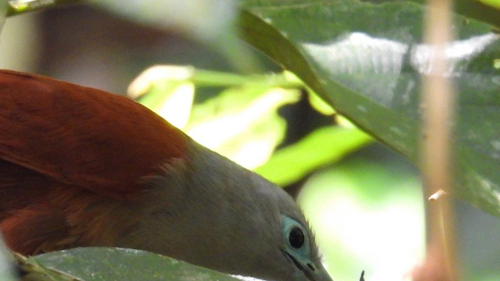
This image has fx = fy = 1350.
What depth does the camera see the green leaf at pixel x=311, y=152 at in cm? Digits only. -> 45.3
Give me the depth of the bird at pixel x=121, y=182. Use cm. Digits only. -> 52.4
